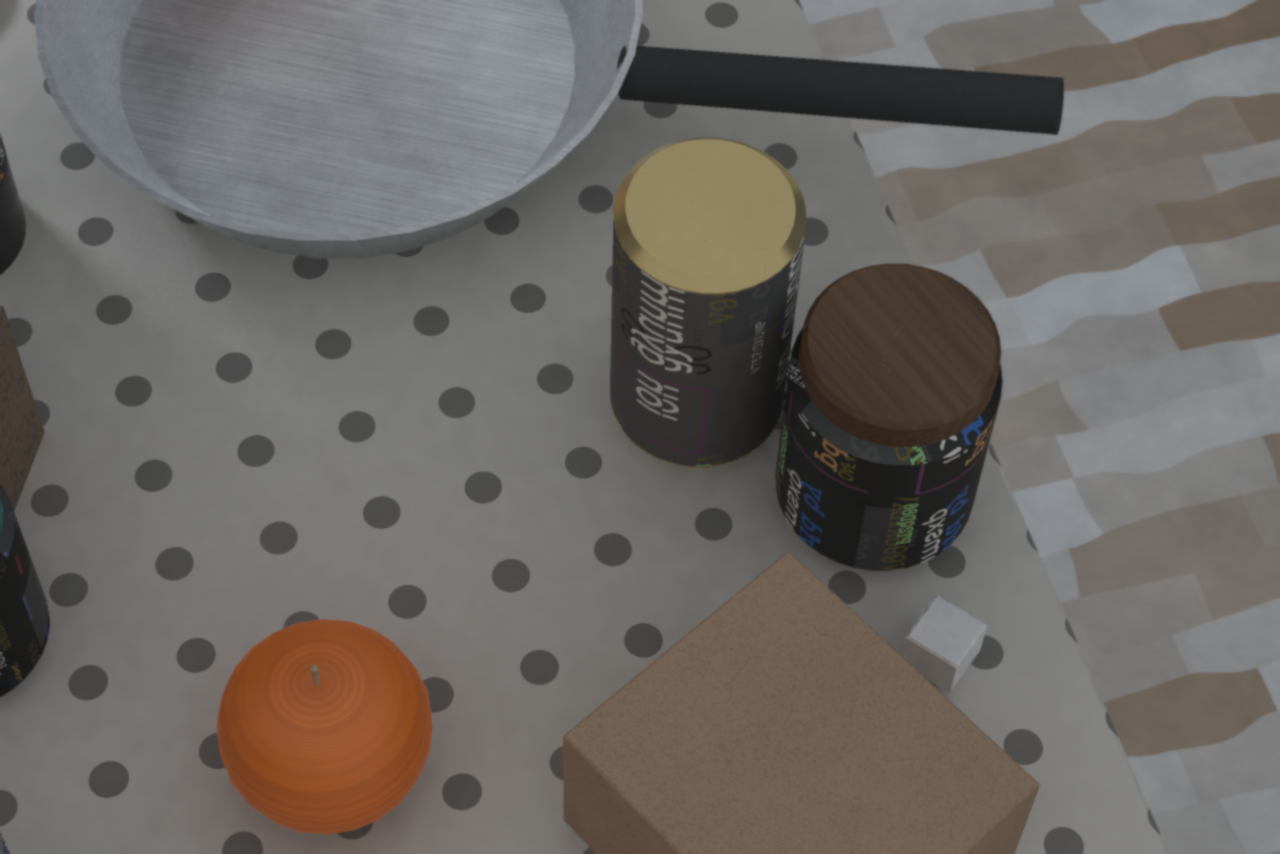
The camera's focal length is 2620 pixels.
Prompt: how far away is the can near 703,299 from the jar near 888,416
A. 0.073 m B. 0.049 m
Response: A

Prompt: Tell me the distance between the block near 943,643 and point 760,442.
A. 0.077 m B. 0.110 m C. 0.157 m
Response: B

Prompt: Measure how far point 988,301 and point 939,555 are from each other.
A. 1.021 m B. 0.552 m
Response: A

